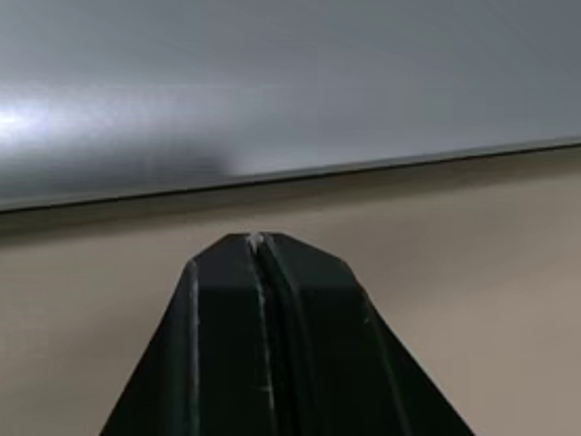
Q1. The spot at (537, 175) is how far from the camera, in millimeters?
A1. Estimated at 136 mm.

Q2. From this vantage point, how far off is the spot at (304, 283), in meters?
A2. 0.078 m from the camera.

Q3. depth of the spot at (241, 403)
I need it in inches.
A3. 2.6 in.

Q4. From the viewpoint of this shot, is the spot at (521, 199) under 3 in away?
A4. No.

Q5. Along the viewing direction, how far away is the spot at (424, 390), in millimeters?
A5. 71 mm or so.

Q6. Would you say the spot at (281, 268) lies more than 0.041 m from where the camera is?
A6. Yes.

